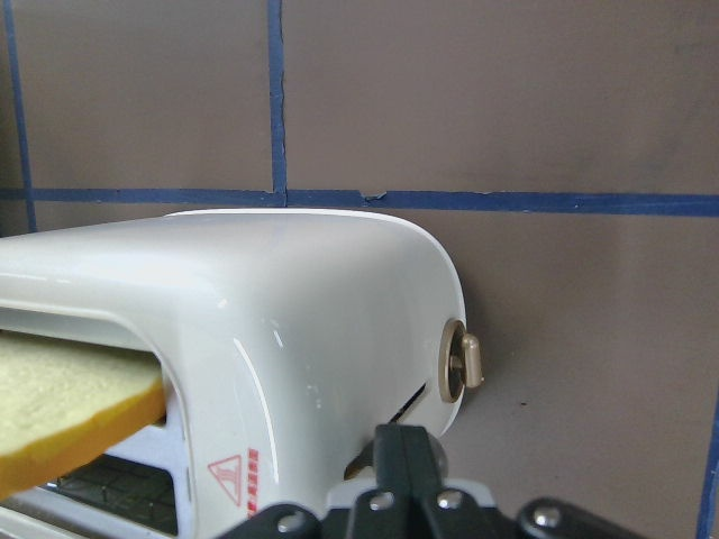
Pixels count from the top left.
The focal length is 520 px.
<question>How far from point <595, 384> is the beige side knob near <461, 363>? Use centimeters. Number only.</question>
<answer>7.7</answer>
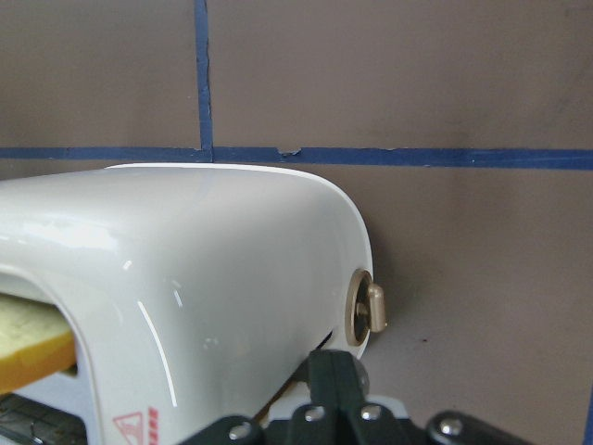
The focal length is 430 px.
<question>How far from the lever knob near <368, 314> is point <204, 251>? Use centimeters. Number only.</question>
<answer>10.7</answer>
